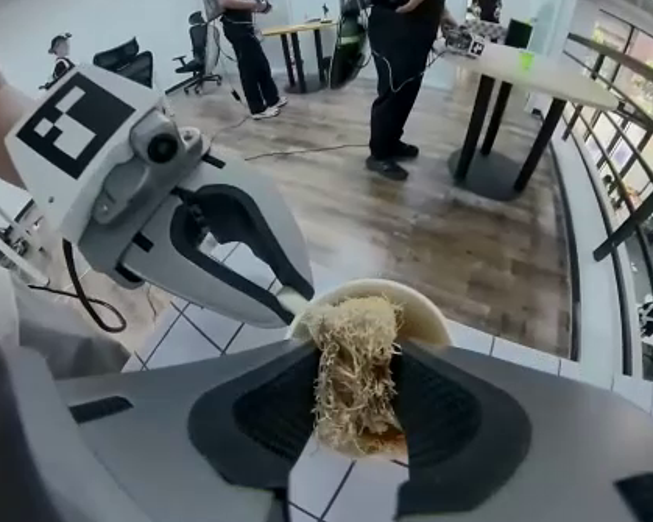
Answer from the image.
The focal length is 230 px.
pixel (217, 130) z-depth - 6.7 ft
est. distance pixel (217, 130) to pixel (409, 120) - 6.0 ft
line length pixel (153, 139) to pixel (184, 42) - 16.3 ft
